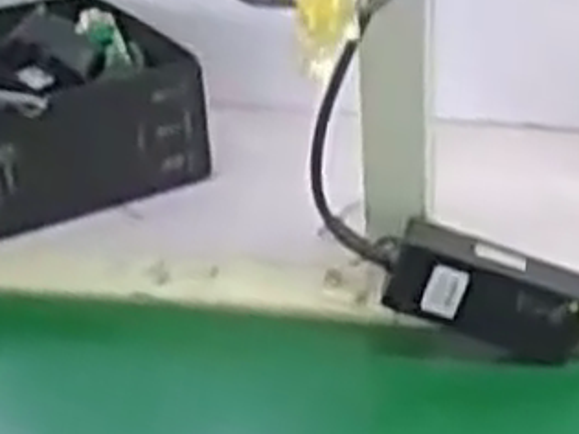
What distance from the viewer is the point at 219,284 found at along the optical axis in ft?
2.792

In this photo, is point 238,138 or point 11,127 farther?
point 238,138

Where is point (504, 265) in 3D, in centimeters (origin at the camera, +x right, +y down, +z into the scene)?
(12.1, 2.7, 74.0)

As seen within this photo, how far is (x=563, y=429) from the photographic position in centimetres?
86.0

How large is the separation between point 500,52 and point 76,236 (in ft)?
1.140

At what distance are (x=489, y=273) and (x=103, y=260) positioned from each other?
272 millimetres

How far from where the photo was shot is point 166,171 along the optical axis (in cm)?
95.3

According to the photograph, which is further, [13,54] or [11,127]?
[13,54]

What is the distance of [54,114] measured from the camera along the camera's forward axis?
0.897m

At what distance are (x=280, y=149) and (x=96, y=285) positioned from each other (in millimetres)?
188

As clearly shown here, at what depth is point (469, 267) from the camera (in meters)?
0.734

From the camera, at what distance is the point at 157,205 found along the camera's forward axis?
940mm

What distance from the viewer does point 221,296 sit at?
0.840m

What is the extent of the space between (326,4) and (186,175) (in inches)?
25.55

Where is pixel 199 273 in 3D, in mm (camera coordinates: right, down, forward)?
(-56, 36, 866)

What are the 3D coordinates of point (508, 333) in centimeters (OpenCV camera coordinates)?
(12.6, 6.7, 75.1)

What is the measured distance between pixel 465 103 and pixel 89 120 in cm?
28.1

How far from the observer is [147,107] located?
92.9cm

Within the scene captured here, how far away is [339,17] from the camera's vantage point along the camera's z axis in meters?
0.320

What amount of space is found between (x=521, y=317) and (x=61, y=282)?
296mm
